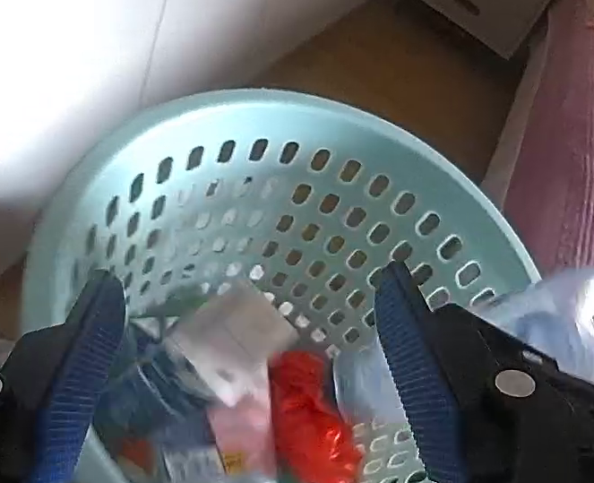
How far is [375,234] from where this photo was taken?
351 millimetres

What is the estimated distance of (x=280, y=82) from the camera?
137.8 cm

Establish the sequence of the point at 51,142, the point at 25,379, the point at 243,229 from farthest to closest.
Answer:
the point at 51,142 → the point at 243,229 → the point at 25,379

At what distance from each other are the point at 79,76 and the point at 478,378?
2.223 feet

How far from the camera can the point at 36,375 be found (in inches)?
3.14

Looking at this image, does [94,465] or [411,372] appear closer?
[411,372]

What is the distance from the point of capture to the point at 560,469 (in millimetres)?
62

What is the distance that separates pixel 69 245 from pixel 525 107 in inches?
50.86

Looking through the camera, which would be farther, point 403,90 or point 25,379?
point 403,90

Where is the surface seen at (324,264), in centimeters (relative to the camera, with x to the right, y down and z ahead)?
(1.9, 1.6, 37.6)

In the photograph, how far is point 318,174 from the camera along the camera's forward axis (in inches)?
12.94

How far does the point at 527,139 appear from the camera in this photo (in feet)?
3.309

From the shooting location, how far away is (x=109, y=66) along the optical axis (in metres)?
0.695

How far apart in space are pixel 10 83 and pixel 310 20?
1.021 meters

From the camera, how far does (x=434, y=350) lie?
0.088 m

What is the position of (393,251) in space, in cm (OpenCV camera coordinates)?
(6.1, 0.7, 34.8)

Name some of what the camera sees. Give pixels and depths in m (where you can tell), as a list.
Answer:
- white carton (235, 337)
- red wrapper (315, 408)
- bottle (565, 327): 0.153 m

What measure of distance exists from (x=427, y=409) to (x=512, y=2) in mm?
1893
